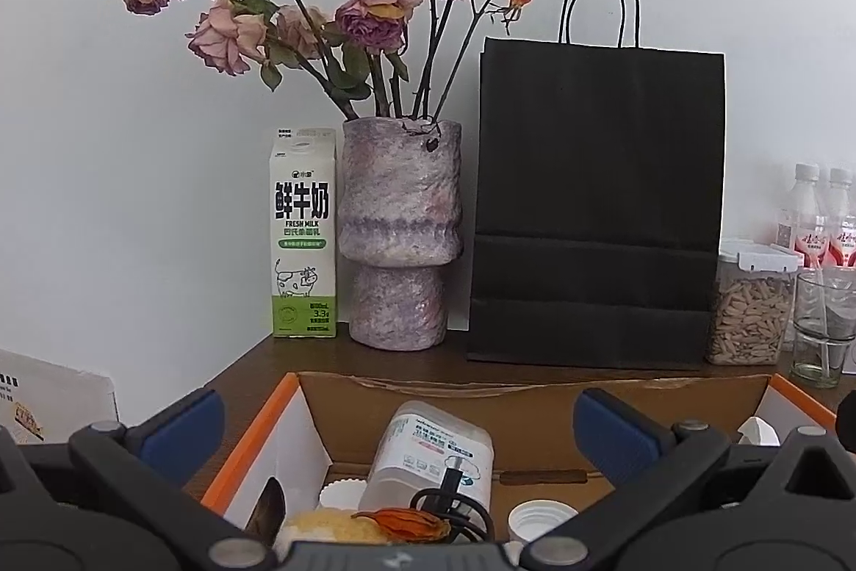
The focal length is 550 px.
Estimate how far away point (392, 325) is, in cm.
58.5
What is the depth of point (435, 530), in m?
0.207
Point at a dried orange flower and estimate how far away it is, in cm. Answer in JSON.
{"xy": [404, 522], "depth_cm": 21.0}
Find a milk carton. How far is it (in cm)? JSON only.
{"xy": [303, 236], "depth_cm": 59.9}
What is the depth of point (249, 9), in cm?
46.2
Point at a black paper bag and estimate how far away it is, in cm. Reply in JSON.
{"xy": [598, 206], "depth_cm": 52.2}
